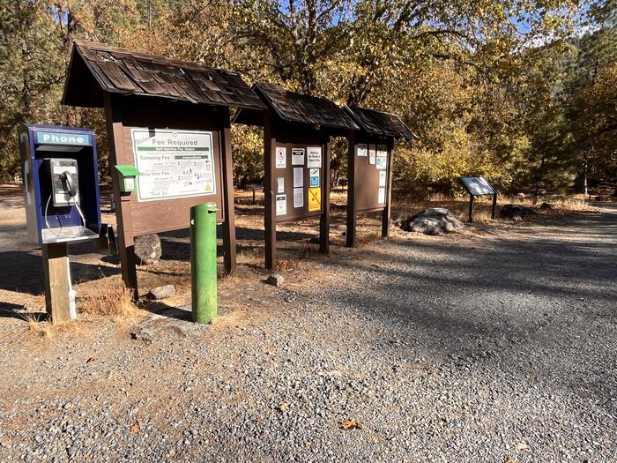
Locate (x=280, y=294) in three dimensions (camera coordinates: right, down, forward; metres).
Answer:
(-0.35, 0.80, 5.30)

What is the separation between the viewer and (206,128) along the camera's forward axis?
540cm

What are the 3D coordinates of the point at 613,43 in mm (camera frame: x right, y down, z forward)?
(19358, -11900, 26781)

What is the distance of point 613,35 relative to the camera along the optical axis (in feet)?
89.7

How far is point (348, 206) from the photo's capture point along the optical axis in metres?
8.27

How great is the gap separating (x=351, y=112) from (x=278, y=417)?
6283 millimetres

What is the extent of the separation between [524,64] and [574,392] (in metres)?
9.19

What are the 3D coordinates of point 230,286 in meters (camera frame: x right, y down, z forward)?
(-1.03, 0.72, 5.59)

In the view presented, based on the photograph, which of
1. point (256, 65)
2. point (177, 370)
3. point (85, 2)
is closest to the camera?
point (177, 370)

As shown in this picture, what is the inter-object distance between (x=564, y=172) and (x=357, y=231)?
18.3 metres

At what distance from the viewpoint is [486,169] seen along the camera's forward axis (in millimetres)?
15844

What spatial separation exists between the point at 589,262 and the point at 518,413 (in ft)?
18.2

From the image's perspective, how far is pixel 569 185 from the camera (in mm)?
24500

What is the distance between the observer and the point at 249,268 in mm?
6559

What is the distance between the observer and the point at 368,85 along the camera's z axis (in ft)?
37.9

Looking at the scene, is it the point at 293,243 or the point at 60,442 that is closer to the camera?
the point at 60,442

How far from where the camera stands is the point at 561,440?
255 centimetres

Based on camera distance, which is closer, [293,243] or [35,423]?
[35,423]

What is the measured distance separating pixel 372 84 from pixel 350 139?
13.3 feet

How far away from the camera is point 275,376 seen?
3.28 m

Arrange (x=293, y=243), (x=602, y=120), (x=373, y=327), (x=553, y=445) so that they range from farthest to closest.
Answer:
(x=602, y=120)
(x=293, y=243)
(x=373, y=327)
(x=553, y=445)

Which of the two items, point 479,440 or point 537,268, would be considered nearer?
point 479,440

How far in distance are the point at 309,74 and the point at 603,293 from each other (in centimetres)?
794
